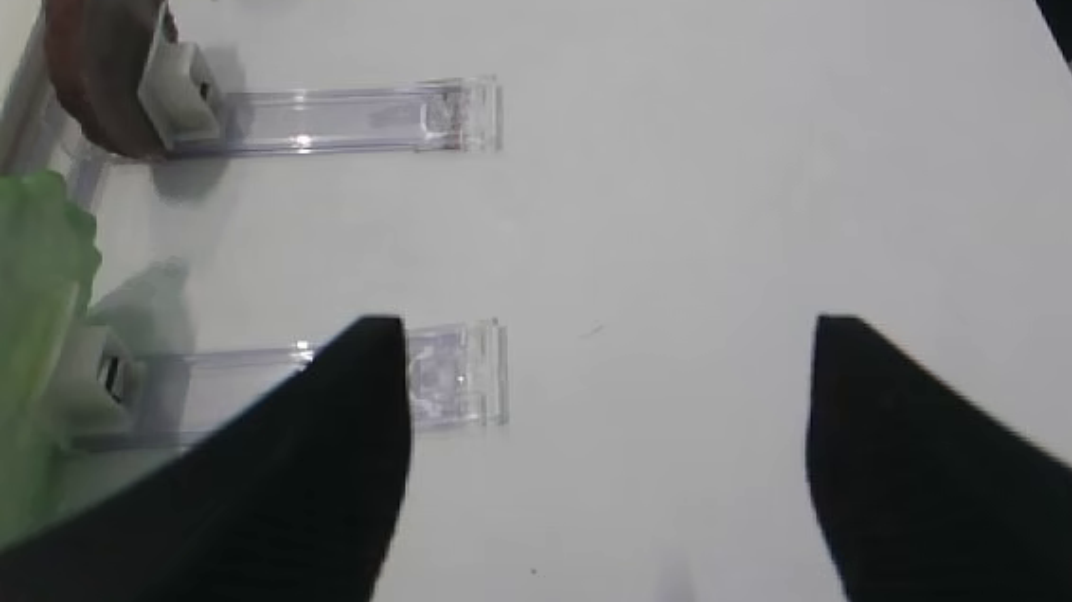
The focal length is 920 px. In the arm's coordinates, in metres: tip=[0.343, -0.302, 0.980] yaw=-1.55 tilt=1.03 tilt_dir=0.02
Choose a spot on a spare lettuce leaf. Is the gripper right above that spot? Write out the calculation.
Spare lettuce leaf: at (38, 309)
Where the gripper would land: below the picture
Error right in the picture ≈ -0.176 m
Error up in the picture ≈ 0.091 m
Picture right, in the arm's axes = (cos(yaw), sin(yaw)) = (cos(-1.55), sin(-1.55)) = (0.021, -1.000)
Picture up, in the arm's axes = (-sin(yaw), cos(yaw)) = (1.000, 0.021)
Move = error right × picture right + error up × picture up = -0.176 × (0.021, -1.000) + 0.091 × (1.000, 0.021) = (0.087, 0.178) m
Goal = tip + move = (0.343, -0.302) + (0.087, 0.178) = (0.430, -0.124) m
Length of the move = √(0.087² + 0.178²) = 0.198 m
Lined up (within 0.02 m)? 0.198 ≥ 0.02, so no
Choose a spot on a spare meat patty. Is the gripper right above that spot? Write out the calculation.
Spare meat patty: at (105, 35)
Where the gripper would land: below the picture
Error right in the picture ≈ -0.182 m
Error up in the picture ≈ 0.194 m
Picture right, in the arm's axes = (cos(yaw), sin(yaw)) = (cos(-1.55), sin(-1.55)) = (0.021, -1.000)
Picture up, in the arm's axes = (-sin(yaw), cos(yaw)) = (1.000, 0.021)
Move = error right × picture right + error up × picture up = -0.182 × (0.021, -1.000) + 0.194 × (1.000, 0.021) = (0.190, 0.186) m
Goal = tip + move = (0.343, -0.302) + (0.190, 0.186) = (0.533, -0.116) m
Length of the move = √(0.190² + 0.186²) = 0.266 m
Lined up (within 0.02 m)? 0.266 ≥ 0.02, so no
